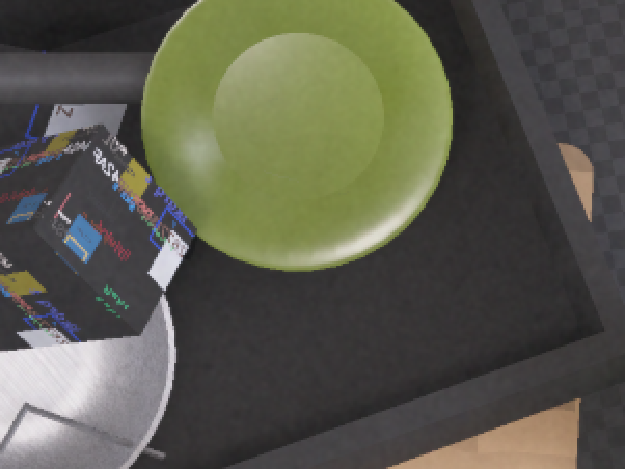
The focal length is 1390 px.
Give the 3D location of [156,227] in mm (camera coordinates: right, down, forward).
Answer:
(-68, -4, 625)

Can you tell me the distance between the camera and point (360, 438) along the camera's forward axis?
64.6cm

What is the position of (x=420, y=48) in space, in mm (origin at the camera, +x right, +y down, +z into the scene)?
(52, -91, 675)

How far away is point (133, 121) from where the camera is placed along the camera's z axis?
719 millimetres

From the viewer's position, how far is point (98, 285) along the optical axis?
59.6 cm

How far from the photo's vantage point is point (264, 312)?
0.745 metres

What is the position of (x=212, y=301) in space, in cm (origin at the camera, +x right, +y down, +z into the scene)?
(-5.2, 3.5, 75.1)

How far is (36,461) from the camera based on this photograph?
732 mm

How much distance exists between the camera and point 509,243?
29.16 inches

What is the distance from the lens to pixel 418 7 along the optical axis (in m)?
0.790

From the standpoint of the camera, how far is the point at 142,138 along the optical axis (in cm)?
71.6

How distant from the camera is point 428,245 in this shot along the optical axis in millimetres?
746
